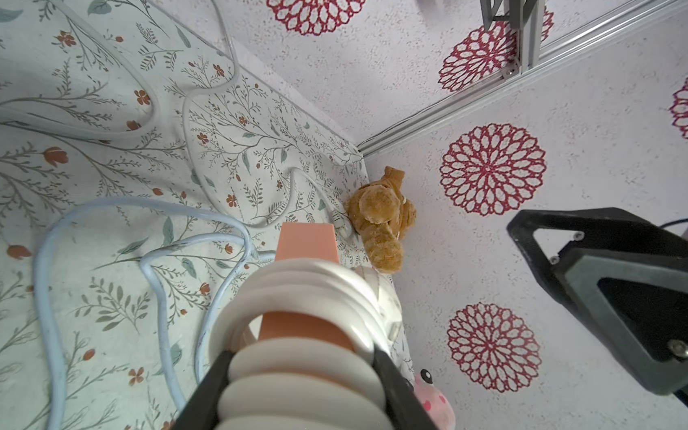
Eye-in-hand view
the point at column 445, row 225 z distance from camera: 0.732m
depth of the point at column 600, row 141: 0.614m
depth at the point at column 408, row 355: 0.648m
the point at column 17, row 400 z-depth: 0.142m
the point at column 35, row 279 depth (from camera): 0.161m
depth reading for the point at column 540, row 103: 0.669m
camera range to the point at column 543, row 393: 0.600m
